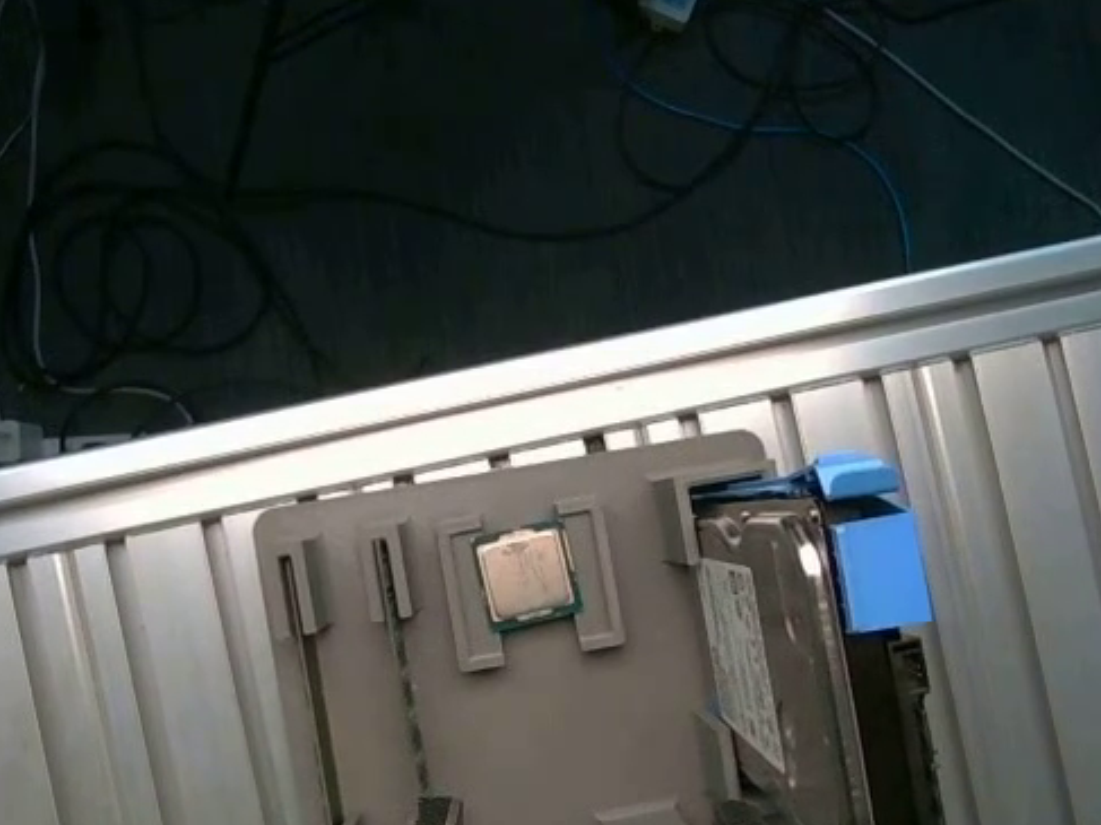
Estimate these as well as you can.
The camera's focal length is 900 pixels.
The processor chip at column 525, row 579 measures 1.3 in across.
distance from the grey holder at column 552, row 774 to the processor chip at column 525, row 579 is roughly 3.1 in
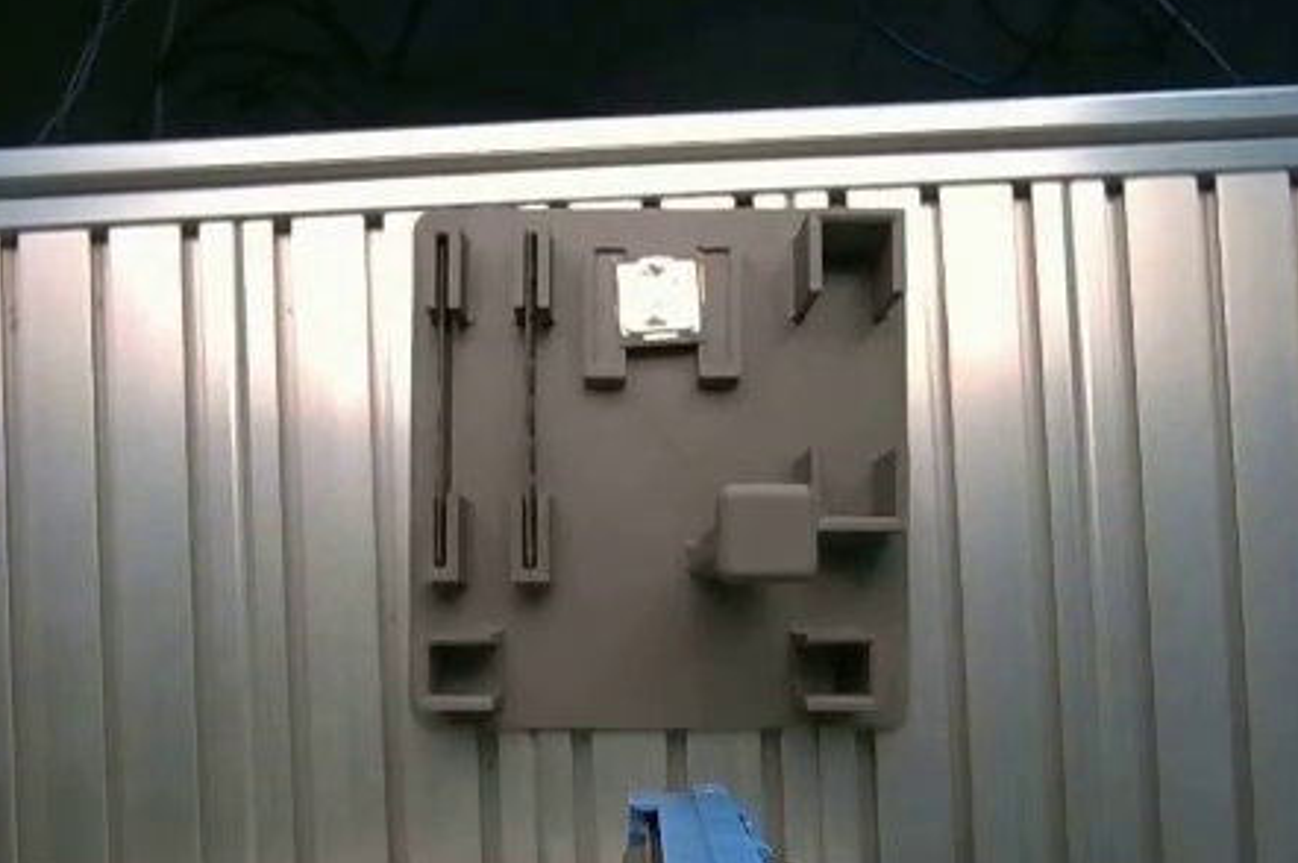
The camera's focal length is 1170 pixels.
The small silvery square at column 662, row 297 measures 1.3 in across.
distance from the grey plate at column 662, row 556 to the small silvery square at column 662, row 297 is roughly 4.2 in
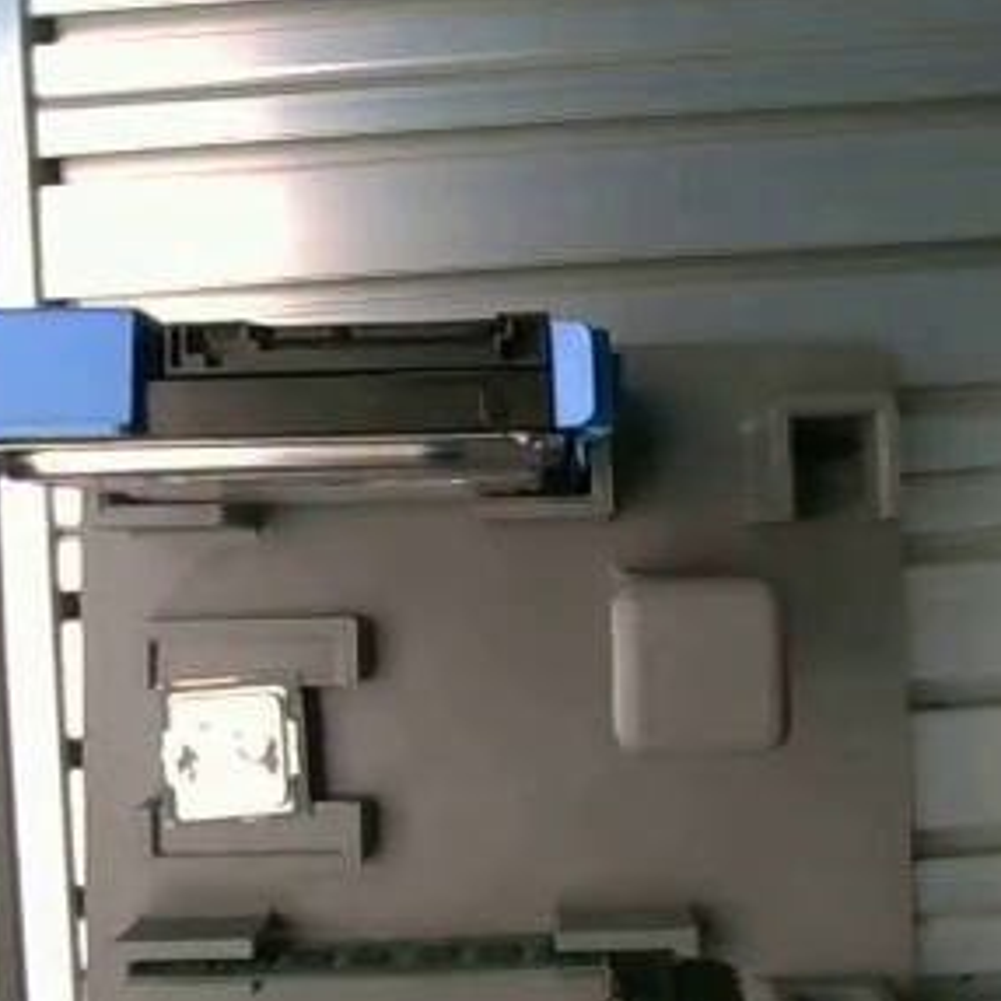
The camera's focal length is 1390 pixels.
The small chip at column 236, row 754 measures 1.4 in across.
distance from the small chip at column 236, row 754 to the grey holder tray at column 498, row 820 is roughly 2.8 in
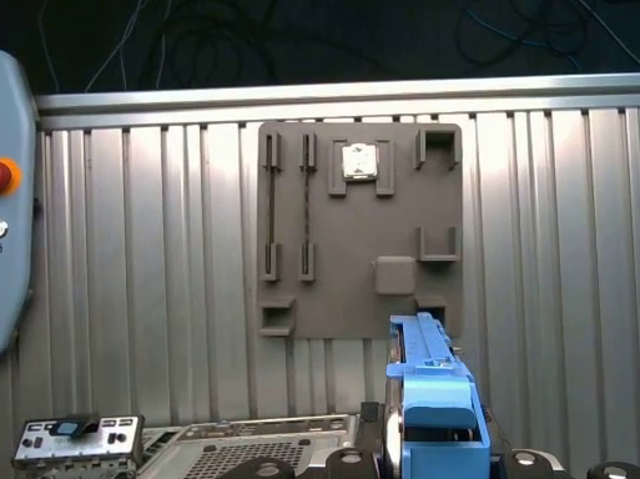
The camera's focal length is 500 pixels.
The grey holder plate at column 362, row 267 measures 7.8 in across.
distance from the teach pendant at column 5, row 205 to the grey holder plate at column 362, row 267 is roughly 13.6 in
